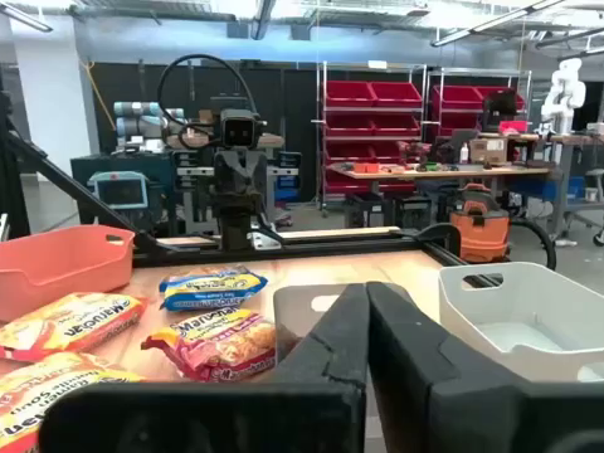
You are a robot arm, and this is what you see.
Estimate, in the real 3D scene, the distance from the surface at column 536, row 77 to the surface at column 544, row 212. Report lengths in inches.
They're about 88.1 inches apart.
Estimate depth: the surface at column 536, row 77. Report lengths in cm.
It's roughly 499.5 centimeters from the lens.
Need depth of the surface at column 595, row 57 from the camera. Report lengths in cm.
Approximately 488.2 centimeters.
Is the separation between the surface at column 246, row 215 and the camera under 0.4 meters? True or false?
False.
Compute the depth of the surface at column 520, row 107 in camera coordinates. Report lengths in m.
Estimated at 4.528 meters.
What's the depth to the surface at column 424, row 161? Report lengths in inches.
Roughly 134.9 inches from the viewpoint.
